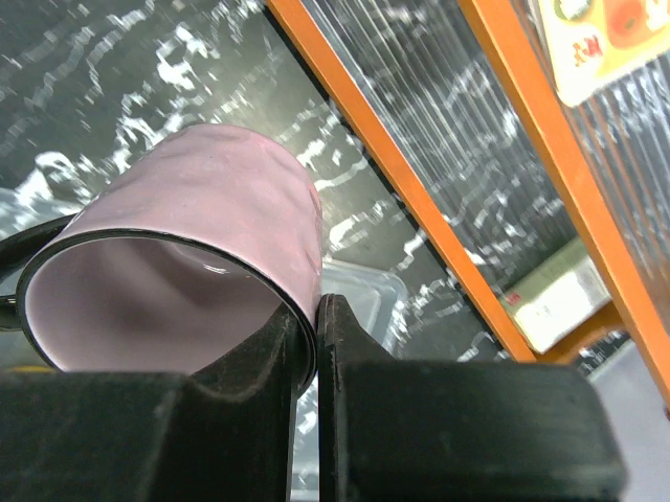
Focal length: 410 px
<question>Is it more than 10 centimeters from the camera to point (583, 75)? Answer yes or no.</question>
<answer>Yes</answer>
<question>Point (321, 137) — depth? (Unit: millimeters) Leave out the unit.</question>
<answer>343</answer>
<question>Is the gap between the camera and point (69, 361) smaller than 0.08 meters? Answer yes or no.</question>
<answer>No</answer>
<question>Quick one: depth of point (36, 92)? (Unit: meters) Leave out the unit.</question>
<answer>0.287</answer>
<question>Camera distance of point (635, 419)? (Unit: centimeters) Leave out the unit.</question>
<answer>46.6</answer>
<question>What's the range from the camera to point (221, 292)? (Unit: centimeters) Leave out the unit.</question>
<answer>18.0</answer>
